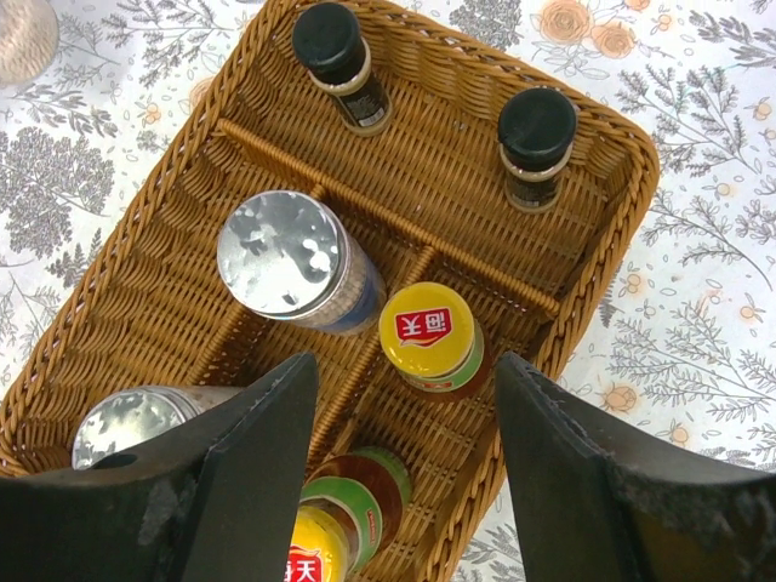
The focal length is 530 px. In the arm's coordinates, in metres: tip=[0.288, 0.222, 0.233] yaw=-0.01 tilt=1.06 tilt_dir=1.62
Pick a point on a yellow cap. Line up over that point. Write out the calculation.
Yellow cap: pixel (428, 324)
Where the gripper would land: (414, 366)
Gap right in the image ≈ 0.005 m
Gap up in the image ≈ 0.014 m
Image right, in the arm's axes = (cos(yaw), sin(yaw)) = (cos(-0.01), sin(-0.01)) = (1.000, -0.010)
Image up, in the arm's axes = (-sin(yaw), cos(yaw)) = (0.010, 1.000)
Move = gap right · image right + gap up · image up = 0.005 · (1.000, -0.010) + 0.014 · (0.010, 1.000) = (0.005, 0.014) m
New position = tip + move = (0.288, 0.222) + (0.005, 0.014) = (0.293, 0.236) m
Distance to move = √(0.005² + 0.014²) = 0.015 m
Already lined up (within 0.02 m)? 0.015 < 0.02, so yes
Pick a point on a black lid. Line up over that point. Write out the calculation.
Black lid: pixel (538, 114)
Where the gripper would land: (414, 366)
Gap right in the image ≈ 0.059 m
Gap up in the image ≈ 0.134 m
Image right, in the arm's axes = (cos(yaw), sin(yaw)) = (cos(-0.01), sin(-0.01)) = (1.000, -0.010)
Image up, in the arm's axes = (-sin(yaw), cos(yaw)) = (0.010, 1.000)
Move = gap right · image right + gap up · image up = 0.059 · (1.000, -0.010) + 0.134 · (0.010, 1.000) = (0.060, 0.133) m
New position = tip + move = (0.288, 0.222) + (0.060, 0.133) = (0.348, 0.355) m
Distance to move = √(0.060² + 0.133²) = 0.146 m
Already lined up (within 0.02 m)? 0.146 ≥ 0.02, so no
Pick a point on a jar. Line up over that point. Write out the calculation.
Jar: pixel (300, 275)
Where the gripper would land: (414, 366)
Gap right in the image ≈ -0.053 m
Gap up in the image ≈ 0.042 m
Image right, in the arm's axes = (cos(yaw), sin(yaw)) = (cos(-0.01), sin(-0.01)) = (1.000, -0.010)
Image up, in the arm's axes = (-sin(yaw), cos(yaw)) = (0.010, 1.000)
Move = gap right · image right + gap up · image up = -0.053 · (1.000, -0.010) + 0.042 · (0.010, 1.000) = (-0.053, 0.043) m
New position = tip + move = (0.288, 0.222) + (-0.053, 0.043) = (0.235, 0.265) m
Distance to move = √((-0.053)² + 0.043²) = 0.068 m
Already lined up (within 0.02 m)? 0.068 ≥ 0.02, so no
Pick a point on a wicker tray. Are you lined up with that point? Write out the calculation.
Wicker tray: pixel (153, 326)
Where the gripper would land: (414, 366)
Gap right in the image ≈ -0.214 m
Gap up in the image ≈ 0.041 m
Image right, in the arm's axes = (cos(yaw), sin(yaw)) = (cos(-0.01), sin(-0.01)) = (1.000, -0.010)
Image up, in the arm's axes = (-sin(yaw), cos(yaw)) = (0.010, 1.000)
Move = gap right · image right + gap up · image up = -0.214 · (1.000, -0.010) + 0.041 · (0.010, 1.000) = (-0.214, 0.043) m
New position = tip + move = (0.288, 0.222) + (-0.214, 0.043) = (0.074, 0.265) m
Distance to move = √((-0.214)² + 0.043²) = 0.218 m
Lined up (within 0.02 m)? 0.218 ≥ 0.02, so no
